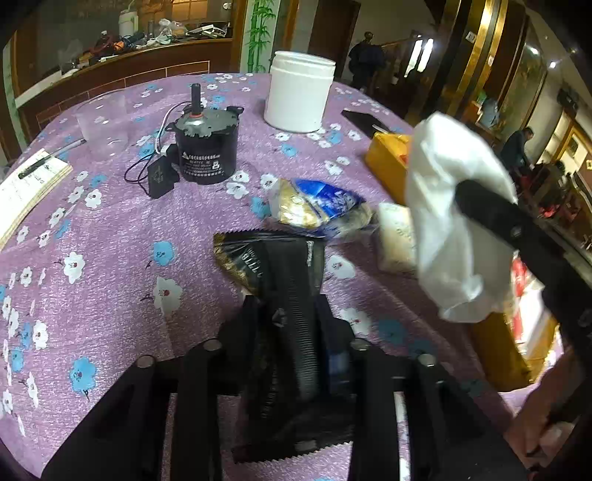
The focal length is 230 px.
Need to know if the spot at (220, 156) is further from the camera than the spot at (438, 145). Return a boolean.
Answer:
True
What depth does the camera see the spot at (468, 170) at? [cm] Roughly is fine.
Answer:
7
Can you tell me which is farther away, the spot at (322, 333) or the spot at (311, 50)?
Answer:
spot at (311, 50)
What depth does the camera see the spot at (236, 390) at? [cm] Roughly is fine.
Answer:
7
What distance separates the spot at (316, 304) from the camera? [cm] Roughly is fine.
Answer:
10
